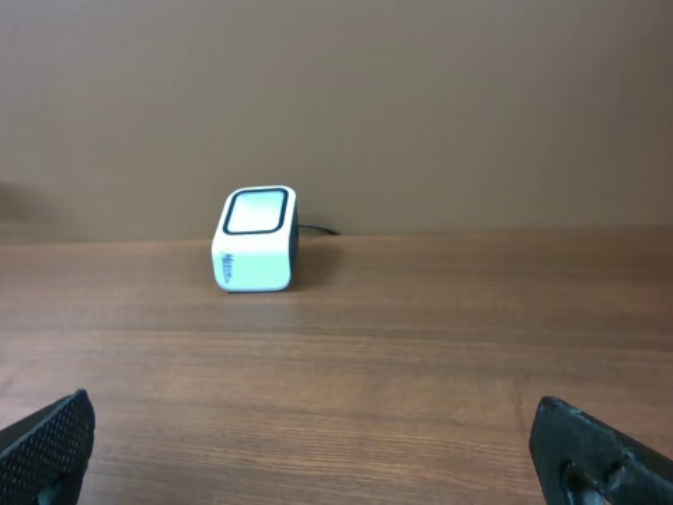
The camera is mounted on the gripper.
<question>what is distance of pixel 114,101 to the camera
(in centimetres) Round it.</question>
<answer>The camera is 60 cm from pixel 114,101.</answer>
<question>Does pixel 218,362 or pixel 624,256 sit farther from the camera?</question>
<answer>Pixel 624,256 is deeper.</answer>
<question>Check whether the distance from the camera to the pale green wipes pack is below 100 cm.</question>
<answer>This image doesn't seem to have a pale green wipes pack in it.</answer>
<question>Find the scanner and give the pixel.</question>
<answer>254,237</answer>
